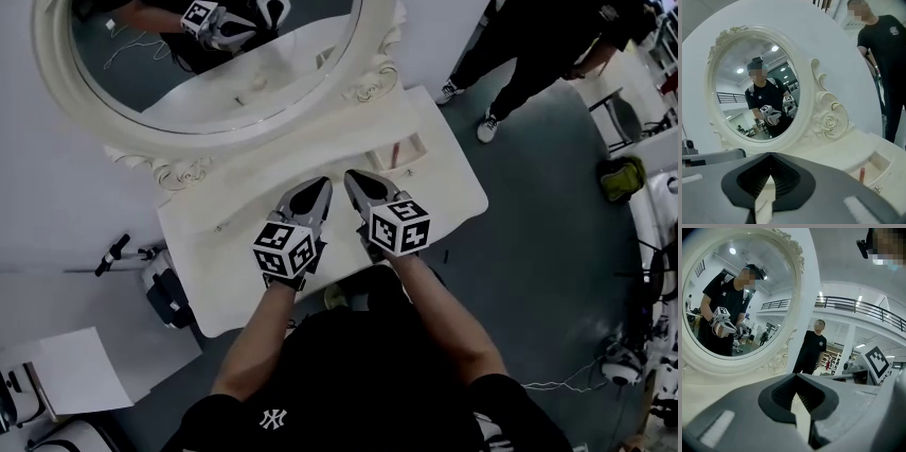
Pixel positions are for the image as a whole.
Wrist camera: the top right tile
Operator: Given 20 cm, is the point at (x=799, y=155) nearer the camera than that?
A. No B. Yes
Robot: A. No
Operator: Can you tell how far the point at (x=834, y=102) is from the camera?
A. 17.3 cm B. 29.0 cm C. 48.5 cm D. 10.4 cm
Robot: B. 29.0 cm
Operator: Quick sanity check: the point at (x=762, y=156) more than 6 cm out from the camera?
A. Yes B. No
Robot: A. Yes
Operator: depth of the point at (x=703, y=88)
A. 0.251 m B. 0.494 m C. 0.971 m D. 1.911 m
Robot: A. 0.251 m
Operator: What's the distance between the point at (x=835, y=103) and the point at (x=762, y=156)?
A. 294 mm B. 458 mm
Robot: A. 294 mm
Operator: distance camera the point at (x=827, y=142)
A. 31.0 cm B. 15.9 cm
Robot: A. 31.0 cm
